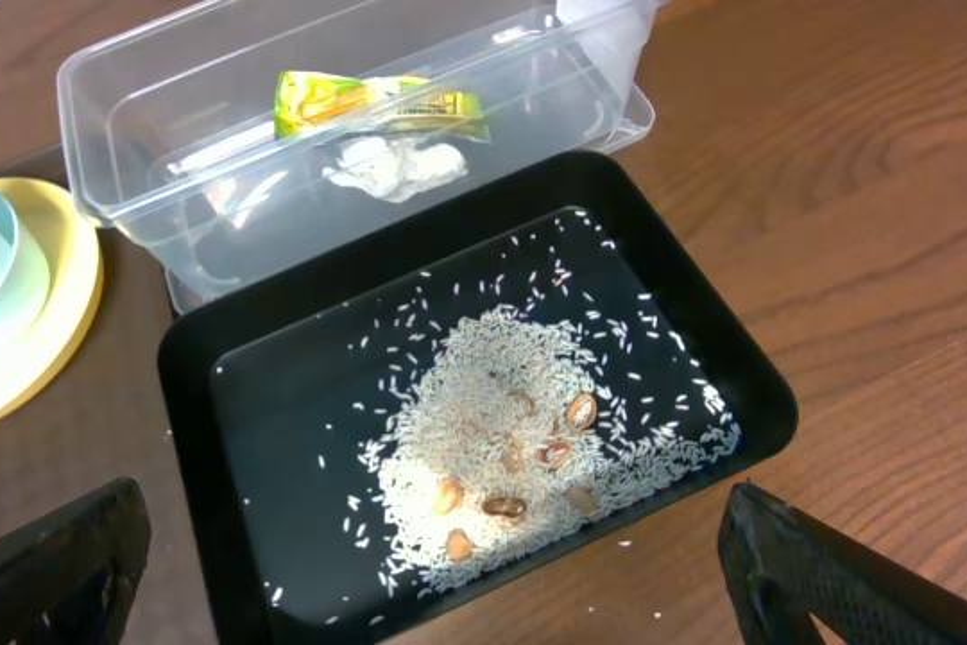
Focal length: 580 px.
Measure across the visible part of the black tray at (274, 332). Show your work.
Actual size ~ 27.2 cm
Opposite edges: (192, 516), (713, 291)
Size in the image = sqrt((713 - 192)**2 + (516 - 291)**2) = 568 px
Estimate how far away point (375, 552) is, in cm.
28.0
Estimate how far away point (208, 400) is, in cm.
32.3
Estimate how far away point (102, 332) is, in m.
0.354
